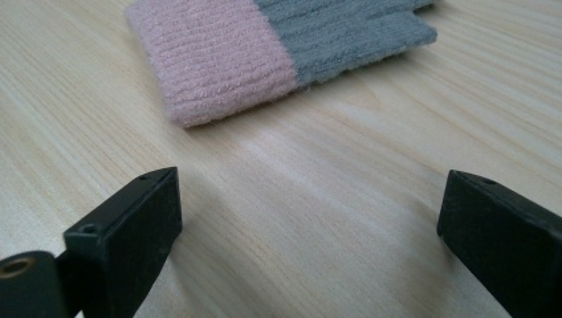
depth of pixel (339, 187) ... 10.7 cm
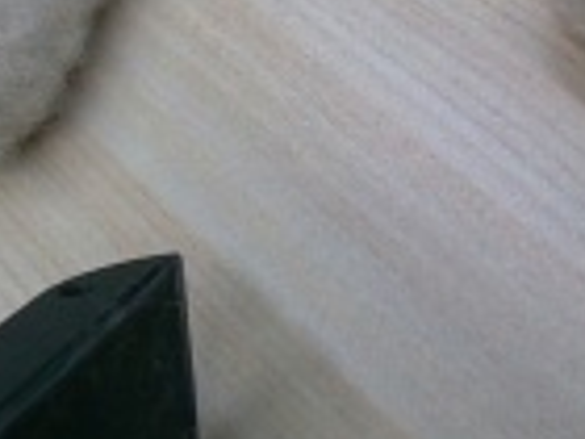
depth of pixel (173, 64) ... 13.0 cm
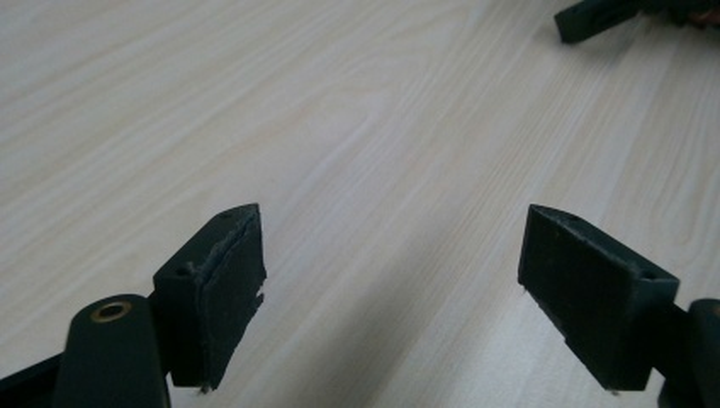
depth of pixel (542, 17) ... 25.8 cm
